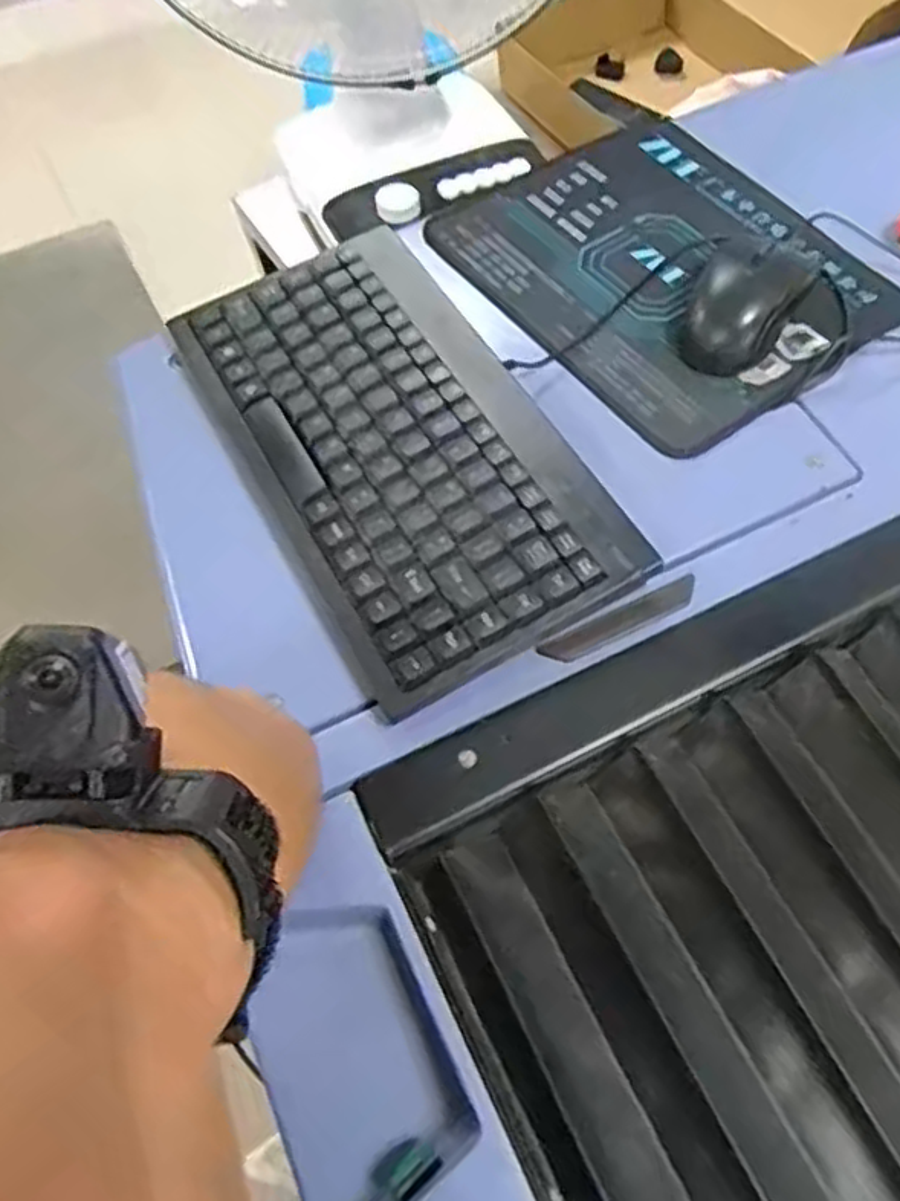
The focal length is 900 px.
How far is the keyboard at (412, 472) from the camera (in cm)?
48.2
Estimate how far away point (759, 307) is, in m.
0.53
